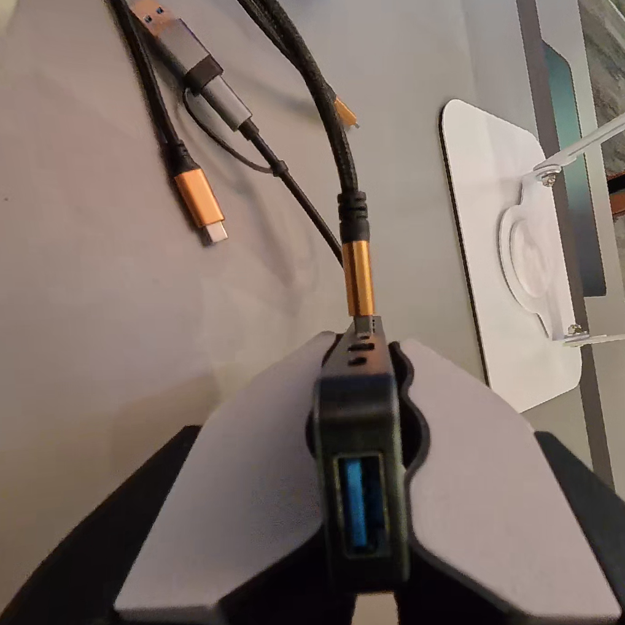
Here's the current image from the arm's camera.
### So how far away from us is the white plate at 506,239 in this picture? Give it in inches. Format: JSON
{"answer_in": 14.4}

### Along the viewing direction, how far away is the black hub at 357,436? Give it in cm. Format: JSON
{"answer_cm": 5.6}

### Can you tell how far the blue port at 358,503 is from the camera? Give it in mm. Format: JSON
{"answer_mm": 57}

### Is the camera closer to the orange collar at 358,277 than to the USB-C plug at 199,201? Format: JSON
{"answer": true}

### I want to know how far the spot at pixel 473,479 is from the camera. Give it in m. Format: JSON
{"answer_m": 0.077}

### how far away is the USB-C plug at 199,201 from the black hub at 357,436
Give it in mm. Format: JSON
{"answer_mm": 165}

